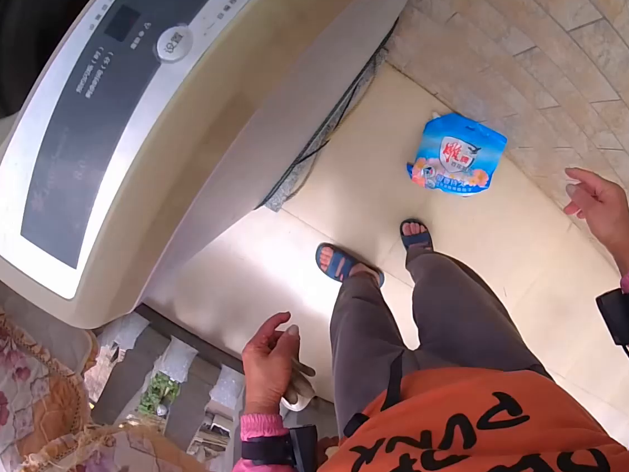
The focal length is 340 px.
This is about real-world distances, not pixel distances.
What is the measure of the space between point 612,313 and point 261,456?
458mm

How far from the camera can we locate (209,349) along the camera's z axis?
4.033 ft

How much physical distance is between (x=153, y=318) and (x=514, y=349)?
1.27 m

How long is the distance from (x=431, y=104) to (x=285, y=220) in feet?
2.09

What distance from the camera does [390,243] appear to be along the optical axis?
3.825 feet

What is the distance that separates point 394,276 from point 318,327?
33.9 centimetres

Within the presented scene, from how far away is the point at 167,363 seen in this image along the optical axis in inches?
47.90

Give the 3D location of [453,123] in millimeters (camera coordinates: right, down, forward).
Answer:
(442, -384, 1026)

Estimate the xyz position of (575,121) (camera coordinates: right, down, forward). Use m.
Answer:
(0.561, -0.279, 0.570)

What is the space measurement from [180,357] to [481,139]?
53.51 inches

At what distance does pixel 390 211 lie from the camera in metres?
1.12

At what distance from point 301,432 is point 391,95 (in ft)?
3.23

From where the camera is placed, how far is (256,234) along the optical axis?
1.20m

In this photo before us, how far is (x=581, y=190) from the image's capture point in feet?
1.08

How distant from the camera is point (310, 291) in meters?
1.22

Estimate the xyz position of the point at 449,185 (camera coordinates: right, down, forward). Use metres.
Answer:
(0.441, -0.175, 1.062)

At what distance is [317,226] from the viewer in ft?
3.80

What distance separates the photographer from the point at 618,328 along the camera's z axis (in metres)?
0.27
